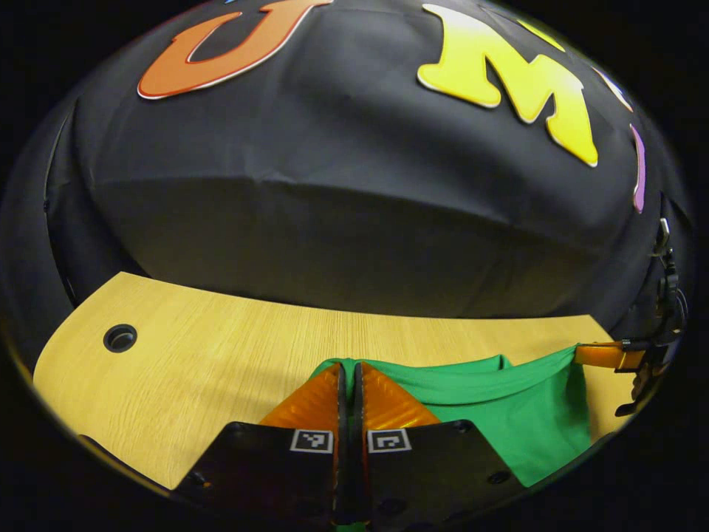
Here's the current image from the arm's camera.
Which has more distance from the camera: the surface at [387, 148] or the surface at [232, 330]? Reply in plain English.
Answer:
Comparing the surface at [232, 330] with the surface at [387, 148], the object at greater depth is the surface at [232, 330].
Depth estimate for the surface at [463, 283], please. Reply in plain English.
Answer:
The camera depth at the surface at [463, 283] is 11.3 in.
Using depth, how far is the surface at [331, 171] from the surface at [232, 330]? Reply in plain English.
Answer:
The distance from the surface at [331, 171] to the surface at [232, 330] is 9.1 in.
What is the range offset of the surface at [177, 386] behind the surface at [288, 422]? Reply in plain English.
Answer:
The depth of the surface at [177, 386] minus the depth of the surface at [288, 422] comes out to 3.2 in.
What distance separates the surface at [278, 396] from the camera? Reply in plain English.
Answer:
Relative to the camera, the surface at [278, 396] sits at a depth of 7.3 in.
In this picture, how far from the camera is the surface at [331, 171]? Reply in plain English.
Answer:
In camera coordinates, the surface at [331, 171] has a depth of 8.3 in.
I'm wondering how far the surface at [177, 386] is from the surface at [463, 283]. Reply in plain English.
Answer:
Going straight from the surface at [463, 283] to the surface at [177, 386] covers 14.4 in.
